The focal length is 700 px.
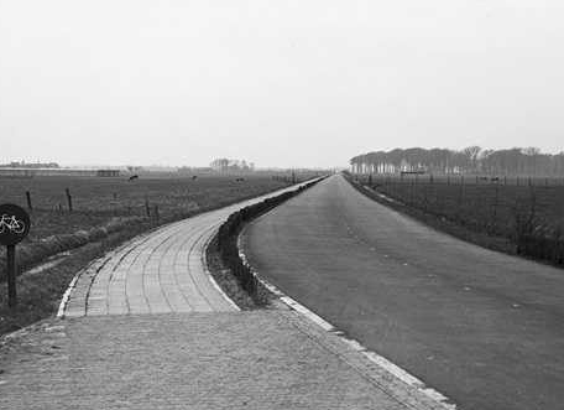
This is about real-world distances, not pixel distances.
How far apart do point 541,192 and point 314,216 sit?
50050 mm

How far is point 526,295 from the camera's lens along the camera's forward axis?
12.4 metres

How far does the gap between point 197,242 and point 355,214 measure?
15.5 metres

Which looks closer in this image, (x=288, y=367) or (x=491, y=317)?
(x=288, y=367)

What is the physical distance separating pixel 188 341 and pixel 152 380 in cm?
175

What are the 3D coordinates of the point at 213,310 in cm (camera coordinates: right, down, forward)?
(-104, 161, 1065)

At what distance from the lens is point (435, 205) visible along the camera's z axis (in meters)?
40.7

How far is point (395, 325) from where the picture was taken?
9.80 m

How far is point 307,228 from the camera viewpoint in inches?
1072

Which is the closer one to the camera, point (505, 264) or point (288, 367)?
point (288, 367)

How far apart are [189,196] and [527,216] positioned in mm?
34199

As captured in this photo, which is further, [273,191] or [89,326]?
[273,191]

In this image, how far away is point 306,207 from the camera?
41040 millimetres

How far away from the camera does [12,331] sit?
929 cm

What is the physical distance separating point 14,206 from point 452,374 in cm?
696

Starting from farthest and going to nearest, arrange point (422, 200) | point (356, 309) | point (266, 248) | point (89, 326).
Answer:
point (422, 200) > point (266, 248) > point (356, 309) > point (89, 326)

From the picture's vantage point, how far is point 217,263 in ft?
53.8

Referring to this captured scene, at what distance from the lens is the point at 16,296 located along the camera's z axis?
11.0 meters

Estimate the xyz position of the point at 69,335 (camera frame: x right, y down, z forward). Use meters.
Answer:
(-2.66, 1.63, 8.86)

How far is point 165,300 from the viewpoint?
37.8 feet

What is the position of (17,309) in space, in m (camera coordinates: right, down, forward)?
(-3.91, 1.54, 10.48)

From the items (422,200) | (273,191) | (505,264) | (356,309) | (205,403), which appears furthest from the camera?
(273,191)

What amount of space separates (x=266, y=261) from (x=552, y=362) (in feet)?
34.0
